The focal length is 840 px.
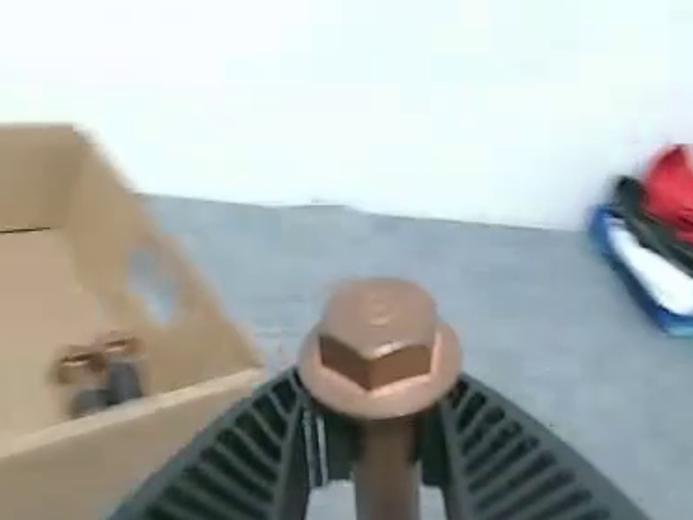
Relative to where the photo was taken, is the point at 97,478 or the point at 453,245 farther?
the point at 453,245

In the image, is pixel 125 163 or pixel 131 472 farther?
pixel 125 163

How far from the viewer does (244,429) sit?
11.3 cm

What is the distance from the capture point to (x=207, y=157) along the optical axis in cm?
55.2

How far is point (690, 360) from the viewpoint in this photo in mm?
643

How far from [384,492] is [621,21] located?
1.844 feet

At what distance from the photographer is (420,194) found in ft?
2.12

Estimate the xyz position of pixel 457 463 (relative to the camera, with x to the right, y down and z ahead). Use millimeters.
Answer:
(14, 25, 103)

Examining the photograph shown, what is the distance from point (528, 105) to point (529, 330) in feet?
0.57

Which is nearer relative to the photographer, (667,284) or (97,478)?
(97,478)

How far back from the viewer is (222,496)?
0.10 metres

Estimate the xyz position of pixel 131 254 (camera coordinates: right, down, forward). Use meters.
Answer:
(-0.106, -0.003, 0.430)

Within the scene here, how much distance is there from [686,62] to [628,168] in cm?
10.5

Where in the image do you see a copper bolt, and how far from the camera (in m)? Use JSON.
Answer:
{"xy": [375, 355], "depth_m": 0.108}

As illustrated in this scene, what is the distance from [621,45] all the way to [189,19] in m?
0.33

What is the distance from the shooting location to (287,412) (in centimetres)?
11.7

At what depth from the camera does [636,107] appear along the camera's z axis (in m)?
0.67

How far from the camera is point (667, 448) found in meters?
0.54
